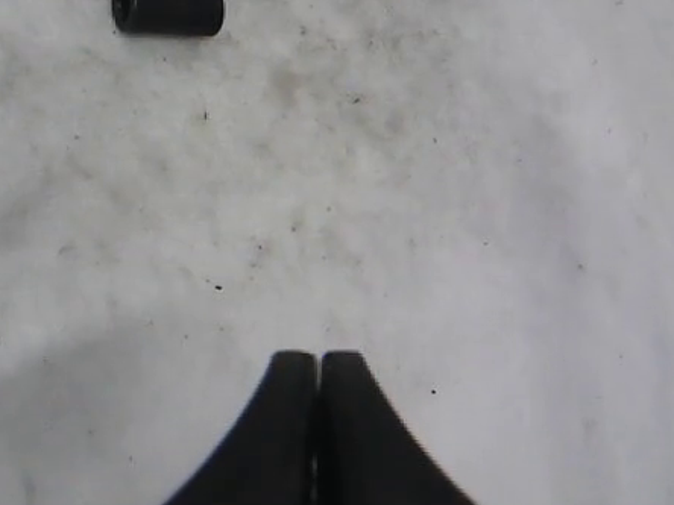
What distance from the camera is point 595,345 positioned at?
364 millimetres

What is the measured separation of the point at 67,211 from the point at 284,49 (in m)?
0.111

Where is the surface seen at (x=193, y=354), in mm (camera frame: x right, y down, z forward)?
(-46, 32, 239)

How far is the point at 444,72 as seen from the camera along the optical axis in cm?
34.2

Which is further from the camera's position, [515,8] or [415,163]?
[515,8]

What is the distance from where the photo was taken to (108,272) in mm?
228

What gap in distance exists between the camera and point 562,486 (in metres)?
0.329

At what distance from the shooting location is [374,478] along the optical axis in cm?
8.1

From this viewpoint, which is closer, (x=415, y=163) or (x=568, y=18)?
(x=415, y=163)

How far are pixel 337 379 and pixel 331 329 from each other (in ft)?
0.555

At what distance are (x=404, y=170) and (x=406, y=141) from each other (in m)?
0.014

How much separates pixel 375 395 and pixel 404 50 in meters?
0.253

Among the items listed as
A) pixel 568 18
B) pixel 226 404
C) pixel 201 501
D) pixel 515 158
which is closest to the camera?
pixel 201 501

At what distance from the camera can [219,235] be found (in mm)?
253

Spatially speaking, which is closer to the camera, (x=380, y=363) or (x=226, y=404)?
(x=226, y=404)

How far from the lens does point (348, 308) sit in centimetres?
28.0

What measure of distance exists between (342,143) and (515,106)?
0.378ft

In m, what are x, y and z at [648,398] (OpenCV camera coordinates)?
(0.152, 0.070, 0.379)

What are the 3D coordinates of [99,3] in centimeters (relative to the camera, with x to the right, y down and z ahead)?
(-7.9, -8.3, 24.4)

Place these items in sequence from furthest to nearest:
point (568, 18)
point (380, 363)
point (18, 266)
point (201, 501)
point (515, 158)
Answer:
point (568, 18) > point (515, 158) > point (380, 363) > point (18, 266) > point (201, 501)

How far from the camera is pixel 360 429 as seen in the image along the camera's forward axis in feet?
0.301

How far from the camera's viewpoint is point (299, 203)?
277 mm

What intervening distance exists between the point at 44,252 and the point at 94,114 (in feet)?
0.158
